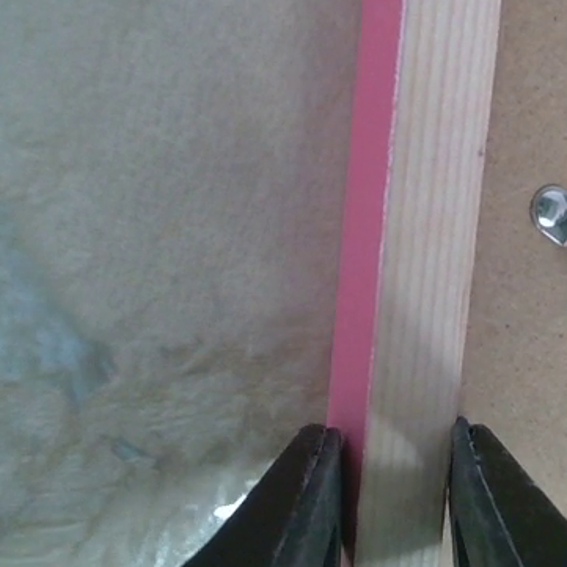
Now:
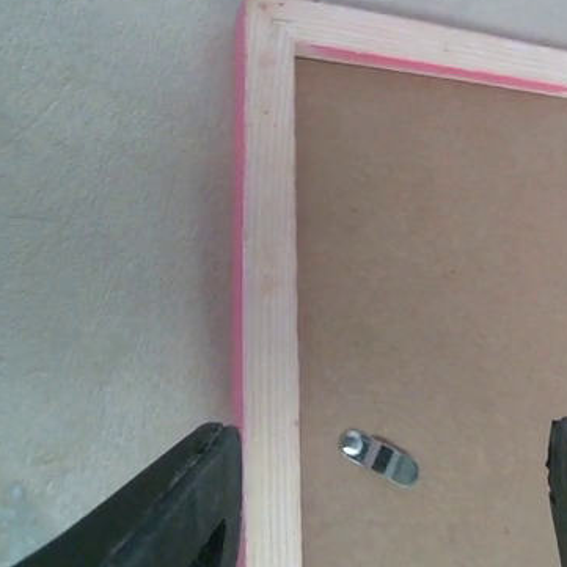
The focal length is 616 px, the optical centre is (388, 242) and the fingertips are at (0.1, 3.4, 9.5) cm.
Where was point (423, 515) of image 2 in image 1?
out of view
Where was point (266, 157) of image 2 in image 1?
out of view
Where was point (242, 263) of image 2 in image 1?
out of view
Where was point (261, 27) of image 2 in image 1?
out of view
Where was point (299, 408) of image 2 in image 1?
[487, 131]
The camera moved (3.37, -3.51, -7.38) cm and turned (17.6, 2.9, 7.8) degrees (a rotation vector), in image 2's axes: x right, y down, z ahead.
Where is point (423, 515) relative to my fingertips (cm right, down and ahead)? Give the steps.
Same point in image 1: out of view, so can't triangulate
Estimated depth ≈ 17.9 cm
Right of the camera = (x - centre x) * depth / focal length = (423 - 388) * 17.9 / 616 = 1.0 cm
Down from the camera = (y - centre y) * depth / focal length = (515 - 242) * 17.9 / 616 = 7.9 cm
From the fingertips = (right, down, depth) - fingertips = (1.0, 7.9, 17.9) - (0.1, 3.4, 9.5) = (0.9, 4.5, 8.4) cm
Would closing now pinch that exact spot? no
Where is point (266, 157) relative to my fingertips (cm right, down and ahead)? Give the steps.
Same point in image 1: out of view, so can't triangulate
Estimated depth ≈ 16.6 cm
Right of the camera = (x - centre x) * depth / focal length = (266 - 388) * 16.6 / 616 = -3.3 cm
Down from the camera = (y - centre y) * depth / focal length = (157 - 242) * 16.6 / 616 = -2.3 cm
From the fingertips = (right, down, depth) - fingertips = (-3.3, -2.3, 16.6) - (0.1, 3.4, 9.5) = (-3.4, -5.7, 7.1) cm
Would closing now pinch that exact spot? no
